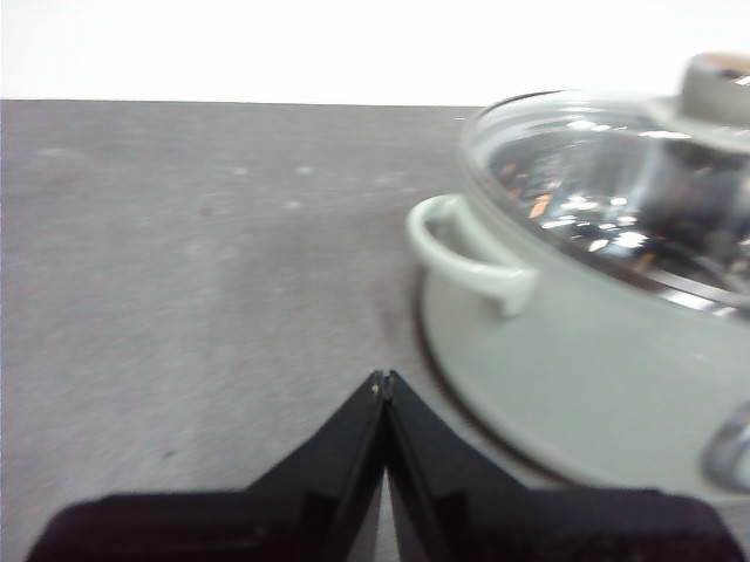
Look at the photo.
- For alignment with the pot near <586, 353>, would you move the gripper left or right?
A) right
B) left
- A
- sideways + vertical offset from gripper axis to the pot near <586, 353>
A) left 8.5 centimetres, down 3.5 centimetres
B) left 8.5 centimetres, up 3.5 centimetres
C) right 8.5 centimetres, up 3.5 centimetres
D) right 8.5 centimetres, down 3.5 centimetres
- D
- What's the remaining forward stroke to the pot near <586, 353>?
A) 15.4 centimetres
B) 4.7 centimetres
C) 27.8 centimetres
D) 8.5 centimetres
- D
